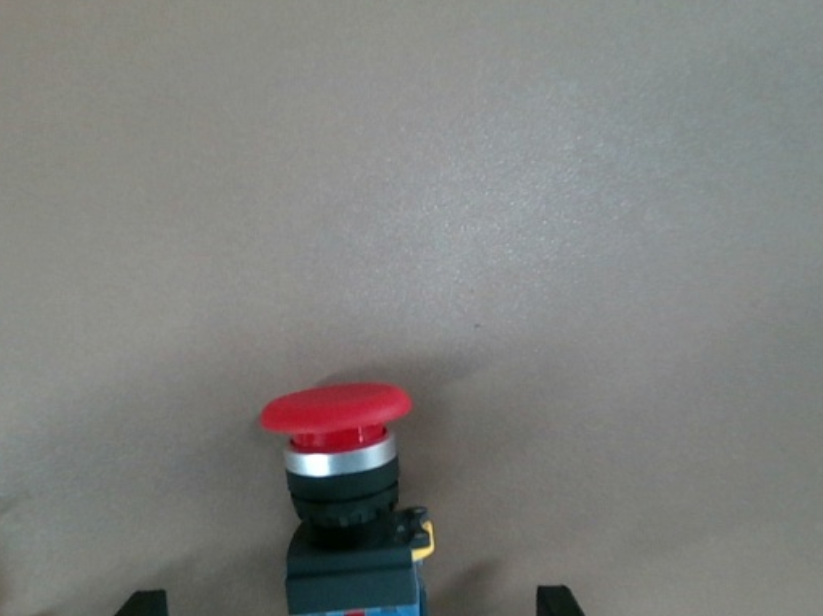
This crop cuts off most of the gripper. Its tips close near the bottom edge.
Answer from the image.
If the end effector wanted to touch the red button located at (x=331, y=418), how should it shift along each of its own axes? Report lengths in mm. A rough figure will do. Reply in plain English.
Should be 5 mm left, 49 mm up and 2 mm back.
